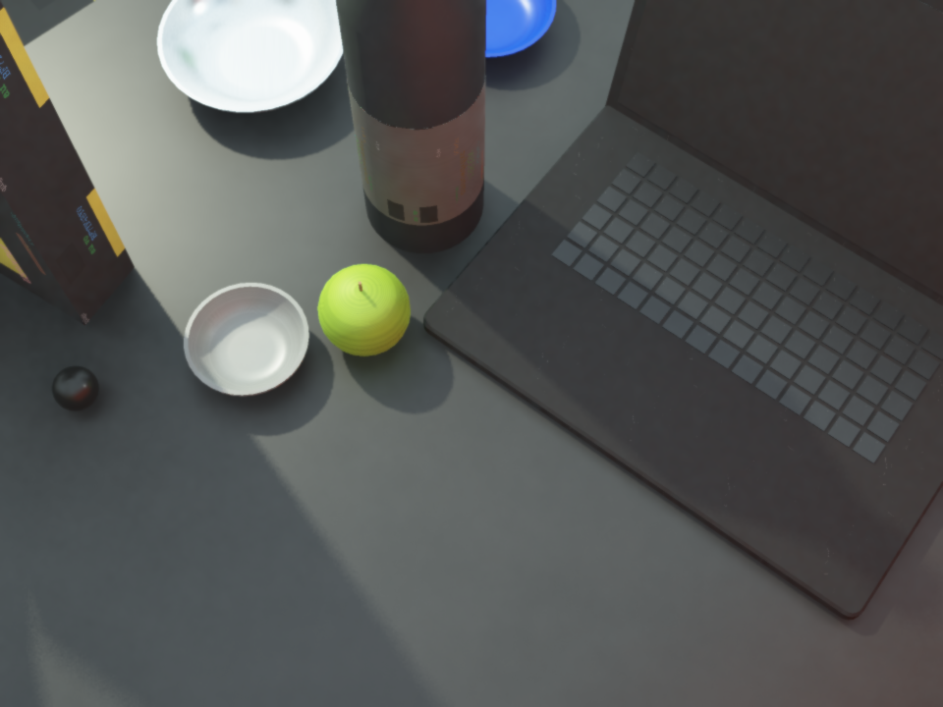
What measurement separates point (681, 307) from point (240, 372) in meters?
0.312

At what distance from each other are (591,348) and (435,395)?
0.371ft

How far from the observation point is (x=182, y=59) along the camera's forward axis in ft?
3.173

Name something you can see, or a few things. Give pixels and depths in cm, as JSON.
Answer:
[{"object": "laptop", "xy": [744, 279], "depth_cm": 88.8}, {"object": "bowl", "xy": [246, 339], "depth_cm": 87.8}]

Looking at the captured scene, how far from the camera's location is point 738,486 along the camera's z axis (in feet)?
2.700

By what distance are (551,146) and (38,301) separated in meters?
0.394

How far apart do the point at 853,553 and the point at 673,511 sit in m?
0.117

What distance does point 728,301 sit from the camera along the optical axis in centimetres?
88.0

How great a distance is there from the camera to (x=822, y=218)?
89.5 centimetres

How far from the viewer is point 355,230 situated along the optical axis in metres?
0.921

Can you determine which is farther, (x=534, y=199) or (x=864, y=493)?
(x=534, y=199)

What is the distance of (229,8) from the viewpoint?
99.5cm

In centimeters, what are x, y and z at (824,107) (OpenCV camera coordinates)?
(23.5, -16.4, 83.1)

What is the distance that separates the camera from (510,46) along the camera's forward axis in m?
0.985

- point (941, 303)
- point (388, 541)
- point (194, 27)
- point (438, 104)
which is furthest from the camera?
point (194, 27)

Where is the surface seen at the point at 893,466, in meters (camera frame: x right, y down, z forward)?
(0.280, 0.075, 0.829)

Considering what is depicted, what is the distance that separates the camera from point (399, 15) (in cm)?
69.1

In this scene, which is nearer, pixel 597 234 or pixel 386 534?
pixel 386 534
